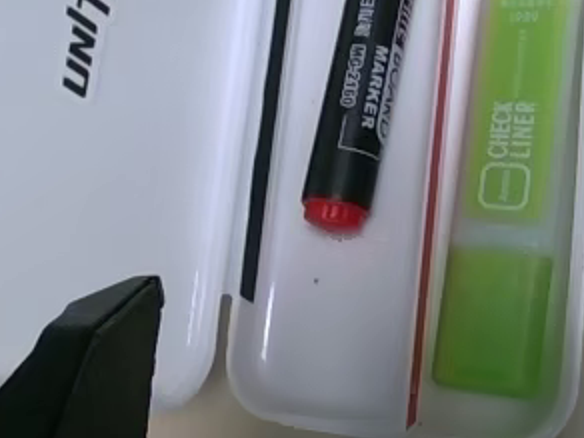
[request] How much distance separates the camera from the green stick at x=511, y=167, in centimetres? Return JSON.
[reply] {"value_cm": 18.8}
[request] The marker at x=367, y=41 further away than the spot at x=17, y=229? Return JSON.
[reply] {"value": true}
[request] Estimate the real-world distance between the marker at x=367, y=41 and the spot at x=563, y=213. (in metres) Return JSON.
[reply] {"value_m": 0.066}
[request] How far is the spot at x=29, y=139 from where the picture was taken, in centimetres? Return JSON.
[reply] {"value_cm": 18.0}
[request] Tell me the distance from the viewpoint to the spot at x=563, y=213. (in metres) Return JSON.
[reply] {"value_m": 0.186}
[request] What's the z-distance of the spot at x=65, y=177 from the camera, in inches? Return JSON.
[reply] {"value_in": 7.3}
